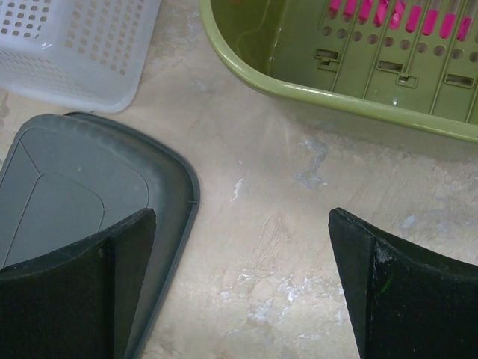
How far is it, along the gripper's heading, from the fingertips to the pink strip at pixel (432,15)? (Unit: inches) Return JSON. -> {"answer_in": 9.0}
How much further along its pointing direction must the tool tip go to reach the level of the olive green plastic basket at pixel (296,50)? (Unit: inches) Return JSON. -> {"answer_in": 9.1}
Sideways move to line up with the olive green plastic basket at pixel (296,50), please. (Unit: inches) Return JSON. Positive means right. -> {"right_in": 2.3}
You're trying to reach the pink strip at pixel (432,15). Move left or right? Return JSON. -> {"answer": "right"}
